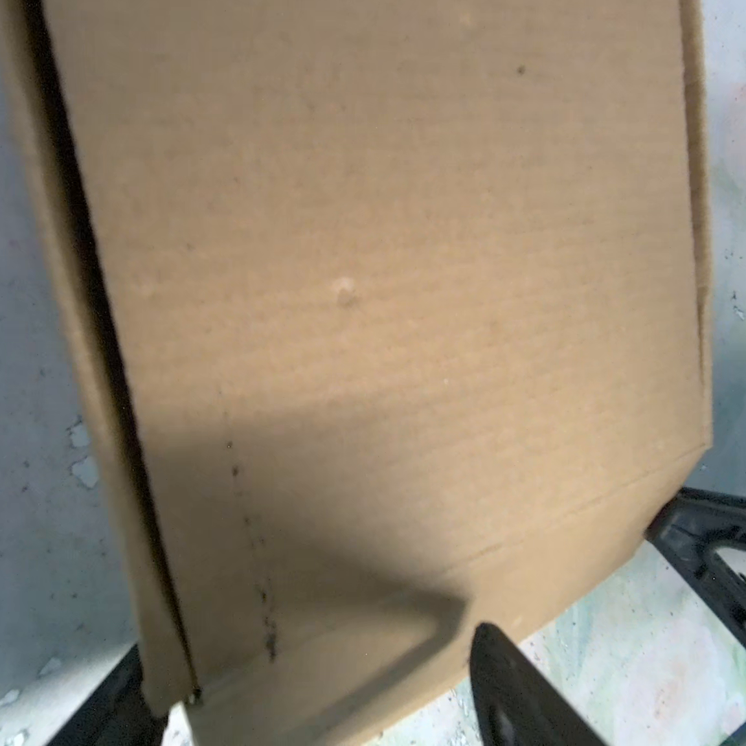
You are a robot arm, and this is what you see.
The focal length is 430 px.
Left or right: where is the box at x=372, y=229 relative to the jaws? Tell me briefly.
Easy: right.
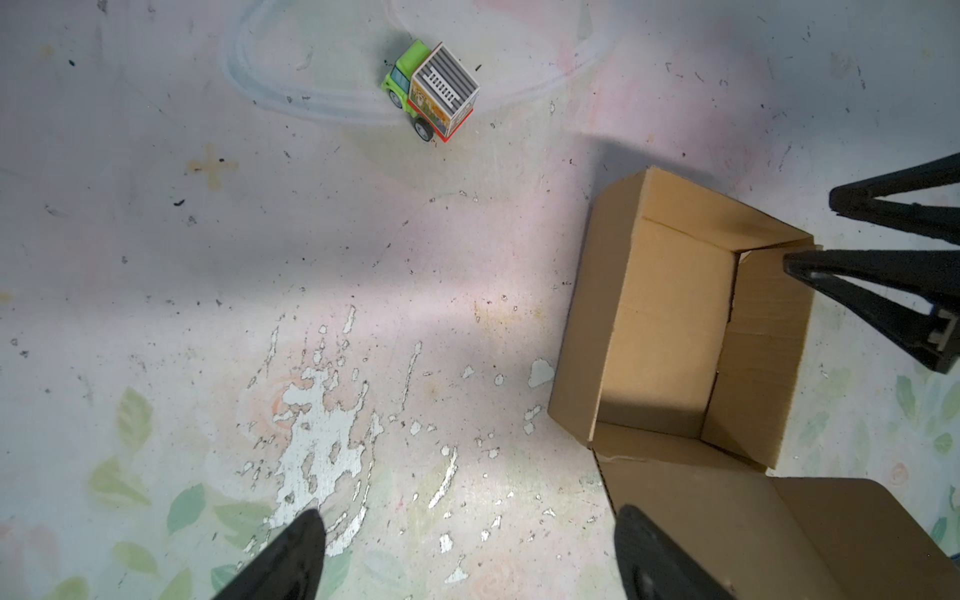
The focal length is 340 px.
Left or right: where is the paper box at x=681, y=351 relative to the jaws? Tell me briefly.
Easy: right.
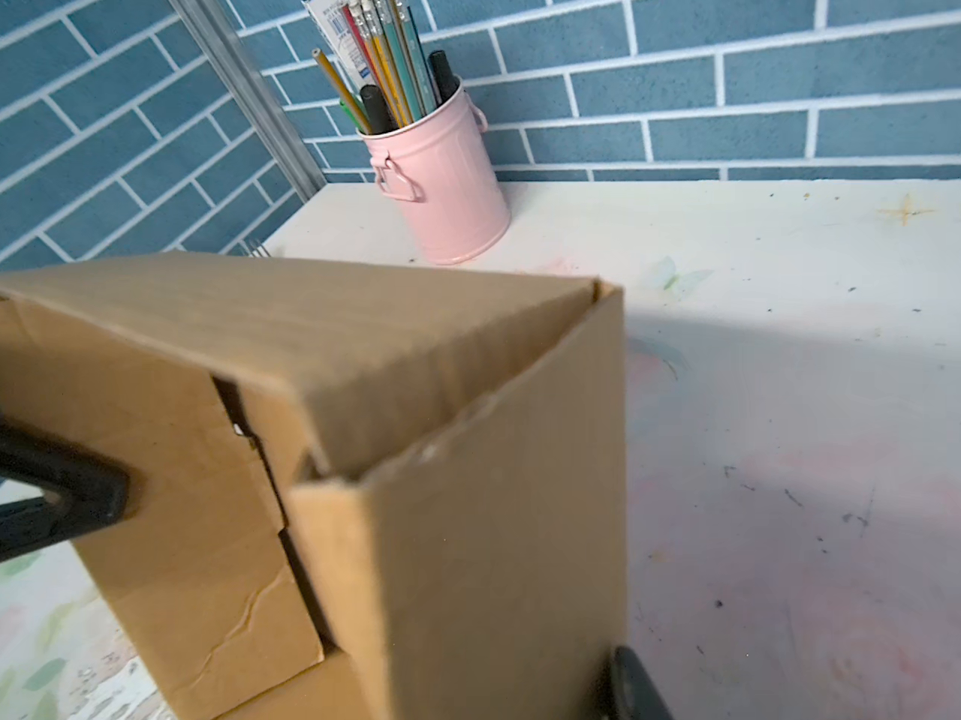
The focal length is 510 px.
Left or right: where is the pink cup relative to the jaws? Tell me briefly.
Easy: left.
